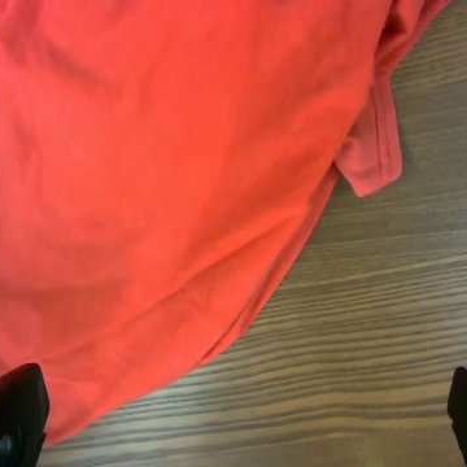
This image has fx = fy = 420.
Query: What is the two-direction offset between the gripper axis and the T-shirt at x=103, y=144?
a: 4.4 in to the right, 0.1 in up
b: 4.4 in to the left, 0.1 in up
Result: b
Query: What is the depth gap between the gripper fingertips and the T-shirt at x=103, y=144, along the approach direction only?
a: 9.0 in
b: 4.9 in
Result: a
